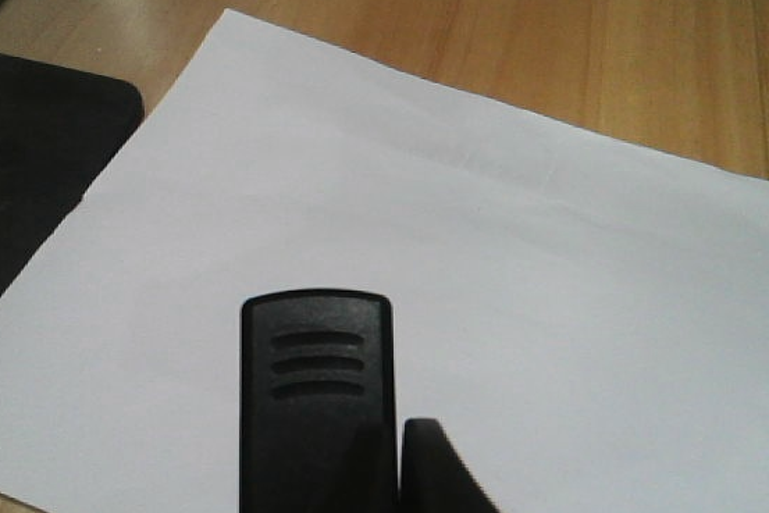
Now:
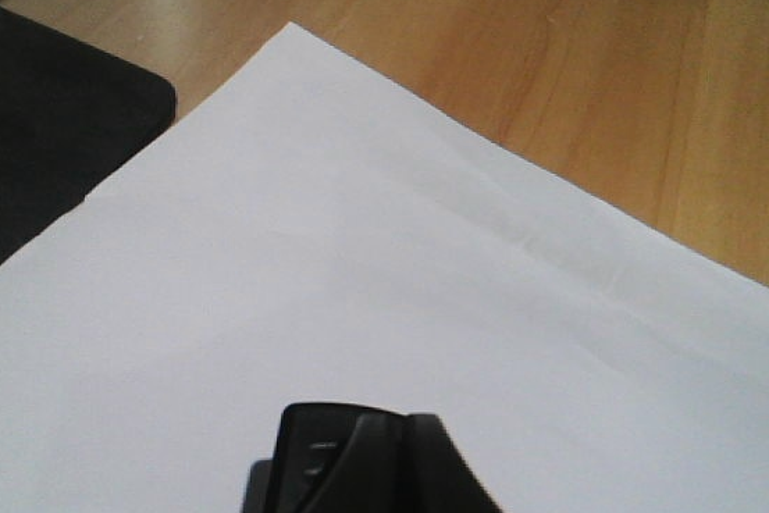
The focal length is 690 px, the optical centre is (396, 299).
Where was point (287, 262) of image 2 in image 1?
[261, 218]
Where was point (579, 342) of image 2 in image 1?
[522, 238]
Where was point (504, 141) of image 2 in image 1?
[436, 75]
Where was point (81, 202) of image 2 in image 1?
[81, 200]
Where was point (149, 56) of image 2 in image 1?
[111, 64]
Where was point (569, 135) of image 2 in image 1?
[494, 58]
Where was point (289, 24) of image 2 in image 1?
[226, 10]
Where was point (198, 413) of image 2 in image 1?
[208, 354]
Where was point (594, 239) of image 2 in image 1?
[527, 147]
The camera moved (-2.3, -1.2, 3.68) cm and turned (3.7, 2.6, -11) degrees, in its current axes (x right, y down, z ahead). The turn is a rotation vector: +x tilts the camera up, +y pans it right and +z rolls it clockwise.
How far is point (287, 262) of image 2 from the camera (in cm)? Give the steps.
Same point in image 1: (261, 218)
Lens distortion: small
Without the rotation = (261, 218) rotated by (-3.7, -2.6, 11) degrees = (243, 235)
Parallax in x = 243 - 287 = -44 px
Pixels from centre = 243 - 396 = -153 px
Depth = (focal length × move right - pixels from centre × move ahead) / parallax = (690 × (-2.3) - (-153) × 3.68) / (-44) = (-1587 - (-563.04)) / (-44) = -1023.96 / (-44) = 23.3 cm
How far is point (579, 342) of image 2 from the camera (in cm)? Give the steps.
Same point in image 1: (522, 238)
Lens distortion: small
Without the rotation = (522, 238) rotated by (-3.7, -2.6, 11) degrees = (495, 305)
Parallax in x = 495 - 579 = -84 px
Pixels from centre = 495 - 396 = 99 px
Depth = (focal length × move right - pixels from centre × move ahead) / parallax = (690 × (-2.3) - 99 × 3.68) / (-84) = (-1587 - 364.32) / (-84) = -1951.32 / (-84) = 23.2 cm
